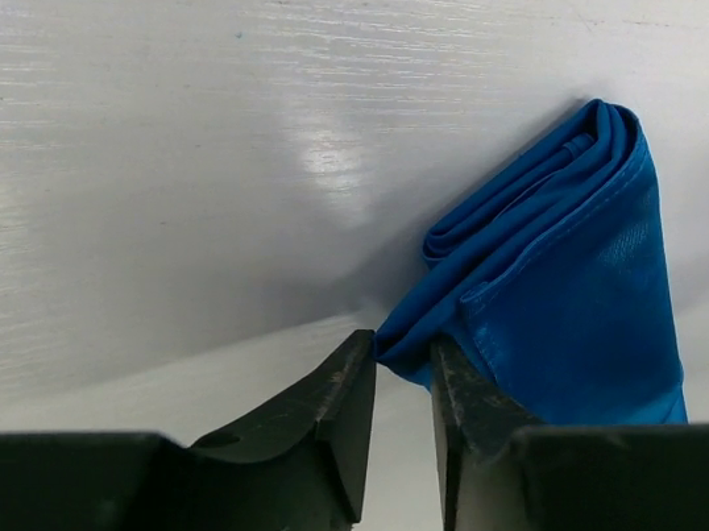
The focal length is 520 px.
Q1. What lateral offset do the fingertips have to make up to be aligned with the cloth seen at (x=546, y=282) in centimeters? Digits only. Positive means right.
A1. 4.5

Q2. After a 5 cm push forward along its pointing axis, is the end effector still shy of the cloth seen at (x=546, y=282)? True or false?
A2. false

